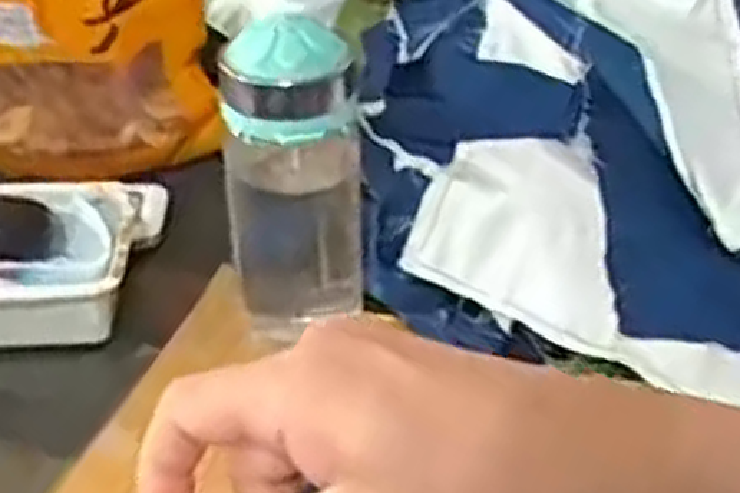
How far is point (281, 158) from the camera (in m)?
0.550
